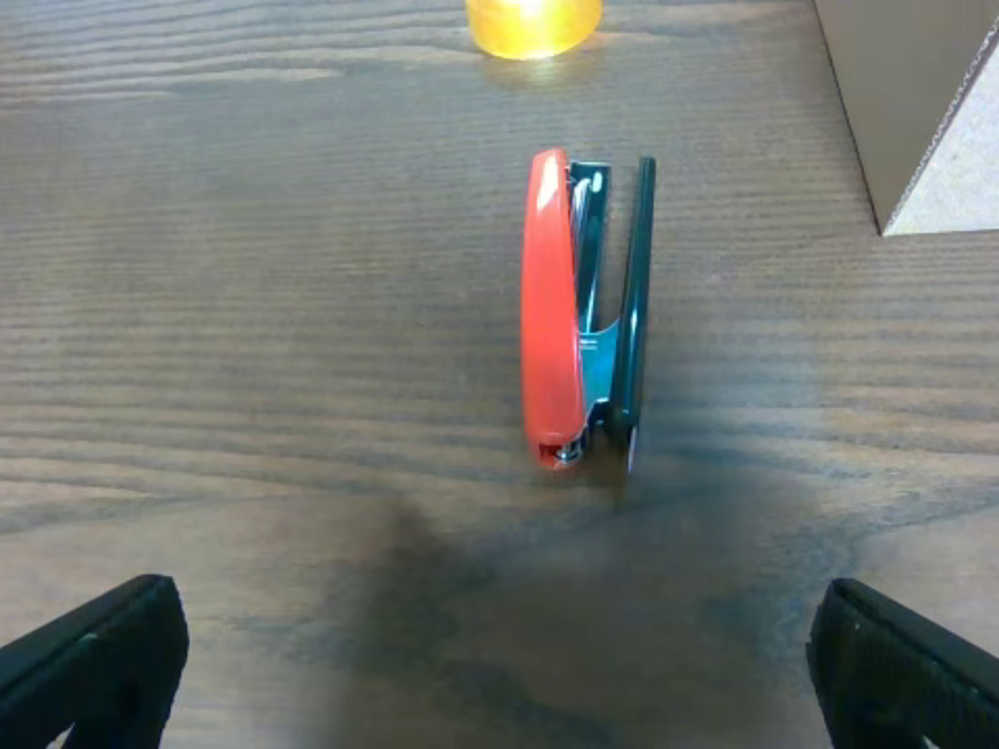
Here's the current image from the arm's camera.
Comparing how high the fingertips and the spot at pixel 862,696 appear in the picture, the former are higher.
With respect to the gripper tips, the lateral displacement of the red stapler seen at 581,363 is 2.4 cm right.
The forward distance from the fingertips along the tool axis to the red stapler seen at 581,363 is 9.0 cm.
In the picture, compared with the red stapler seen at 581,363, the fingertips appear lower.
